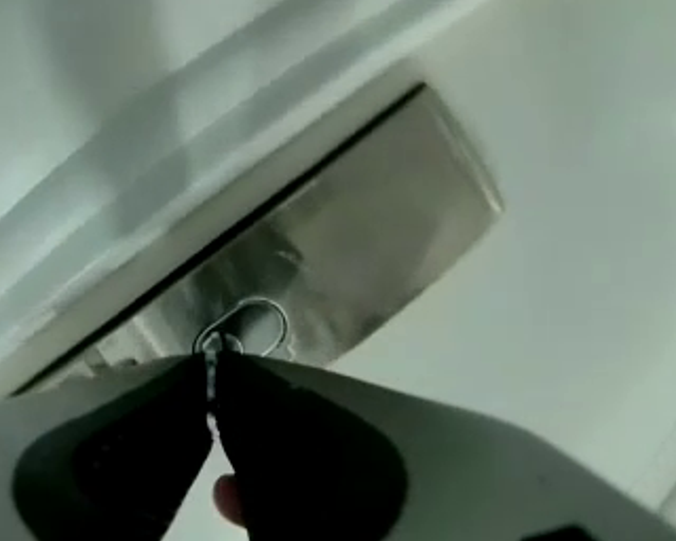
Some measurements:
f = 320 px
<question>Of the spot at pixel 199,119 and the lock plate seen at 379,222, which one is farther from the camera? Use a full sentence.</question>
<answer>Comparing how far the lock plate seen at 379,222 and the spot at pixel 199,119 are from the camera, the farther is the lock plate seen at 379,222.</answer>
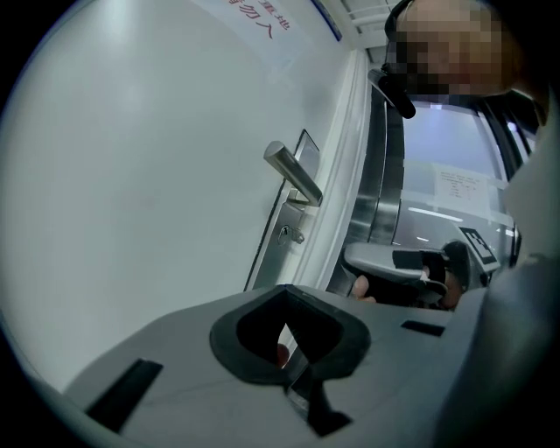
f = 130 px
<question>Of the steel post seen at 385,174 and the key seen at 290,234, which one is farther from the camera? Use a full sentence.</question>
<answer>Comparing how far the key seen at 290,234 and the steel post seen at 385,174 are from the camera, the farther is the steel post.</answer>
